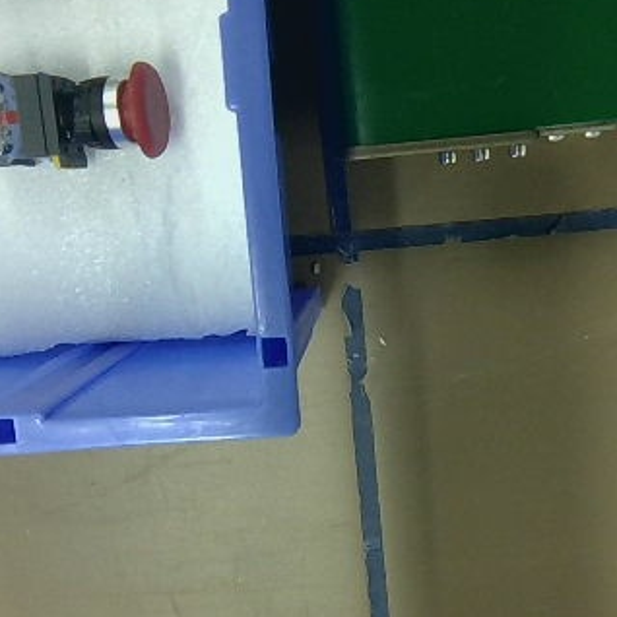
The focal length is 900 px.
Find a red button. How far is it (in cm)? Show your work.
Pixel: (140, 107)
Endpoints: (143, 63), (143, 152)
Apparent size = 152 - 63 = 89 px
Physical size: about 3.6 cm
Distance = focal length * physical size / apparent size = 900 * 3.6 / 89 = 36.4 cm
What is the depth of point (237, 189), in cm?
39.7
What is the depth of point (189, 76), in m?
0.389
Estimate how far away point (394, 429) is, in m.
0.453
